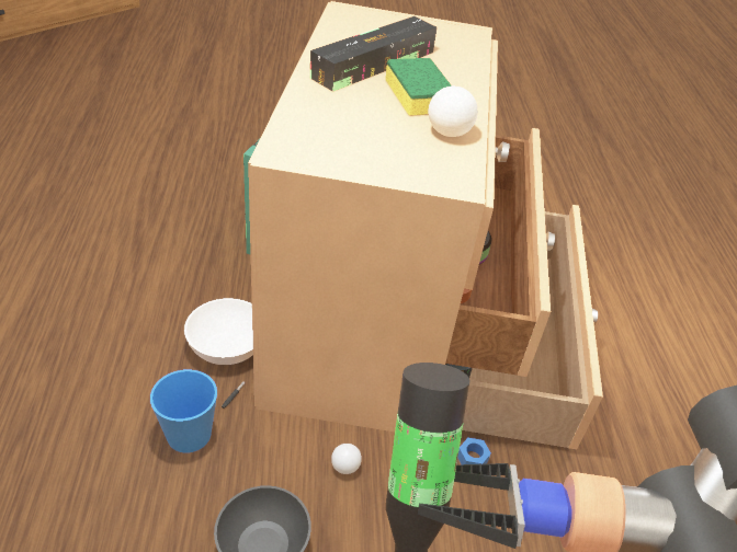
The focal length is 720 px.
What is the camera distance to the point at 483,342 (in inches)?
35.33

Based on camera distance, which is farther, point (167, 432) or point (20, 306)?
point (20, 306)

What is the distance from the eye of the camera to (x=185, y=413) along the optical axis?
1000 millimetres

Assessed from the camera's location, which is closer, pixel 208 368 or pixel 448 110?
pixel 448 110

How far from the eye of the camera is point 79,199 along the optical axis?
134.0 centimetres

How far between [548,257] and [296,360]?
586 mm

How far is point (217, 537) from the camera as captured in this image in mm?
845

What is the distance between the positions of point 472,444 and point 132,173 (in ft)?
2.793

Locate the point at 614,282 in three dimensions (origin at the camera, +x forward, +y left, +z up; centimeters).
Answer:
(130.8, -45.5, -1.1)

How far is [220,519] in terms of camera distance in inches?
33.96

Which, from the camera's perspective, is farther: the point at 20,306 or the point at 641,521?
the point at 20,306

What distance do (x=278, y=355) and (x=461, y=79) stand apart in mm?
436

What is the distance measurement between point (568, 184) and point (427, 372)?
100.9 centimetres

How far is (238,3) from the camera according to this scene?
2052 mm

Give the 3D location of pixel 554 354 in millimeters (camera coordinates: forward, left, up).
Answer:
(1143, -299, -126)

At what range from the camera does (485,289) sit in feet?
3.416

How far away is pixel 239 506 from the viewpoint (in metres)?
0.890

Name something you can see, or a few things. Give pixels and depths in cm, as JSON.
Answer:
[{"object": "bowl", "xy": [222, 331], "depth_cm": 112.7}, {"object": "cup", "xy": [185, 403], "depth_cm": 99.0}, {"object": "nut", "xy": [476, 448], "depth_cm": 100.1}, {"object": "sponge", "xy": [415, 82], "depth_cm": 86.2}]
